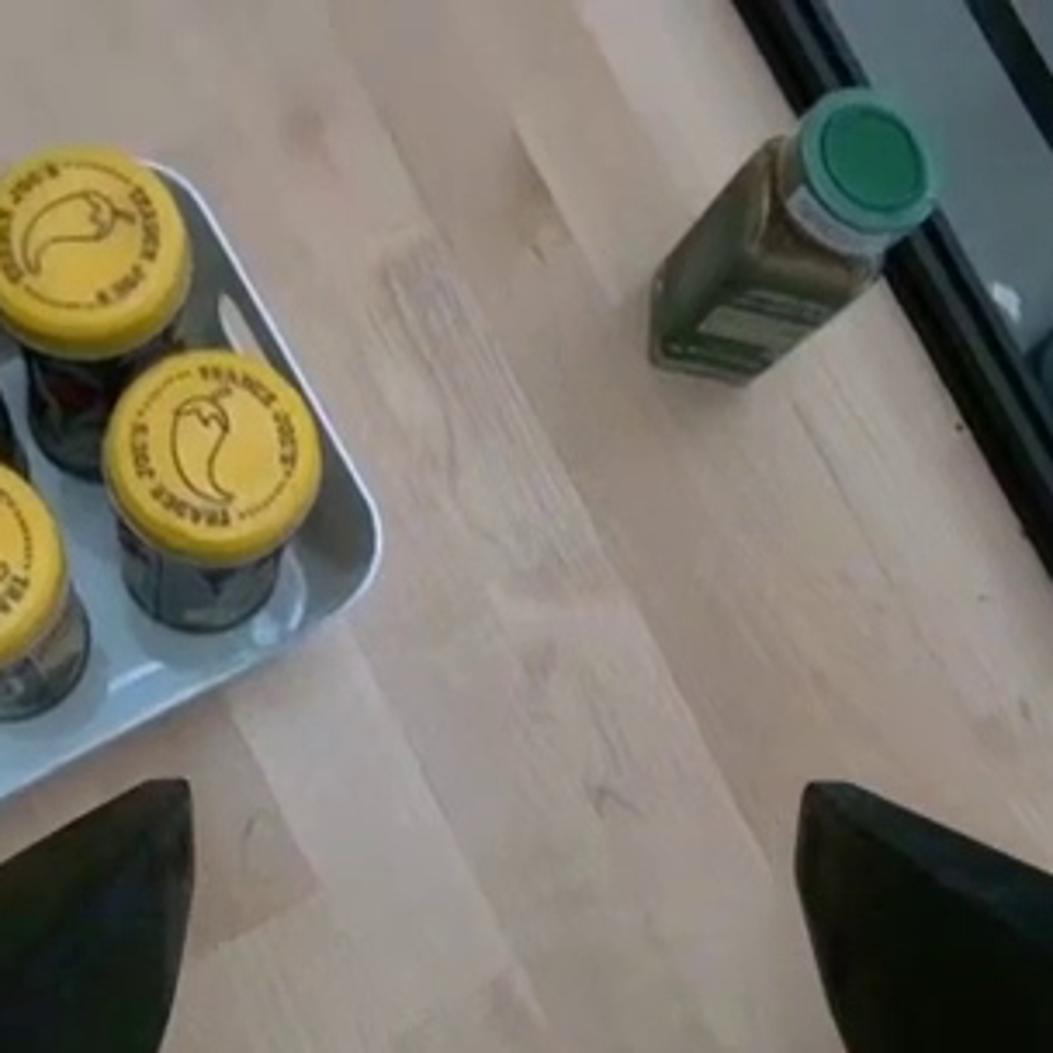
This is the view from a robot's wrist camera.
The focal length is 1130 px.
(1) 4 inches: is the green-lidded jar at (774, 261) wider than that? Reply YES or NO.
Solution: NO
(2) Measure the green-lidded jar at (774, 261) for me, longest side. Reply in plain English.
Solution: Based on the photo, the length of the green-lidded jar at (774, 261) is estimated at 4.2 inches.
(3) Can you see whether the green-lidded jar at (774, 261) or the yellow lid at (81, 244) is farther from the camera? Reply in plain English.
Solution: Of the green-lidded jar at (774, 261) and the yellow lid at (81, 244), the camera is farther from the green-lidded jar.
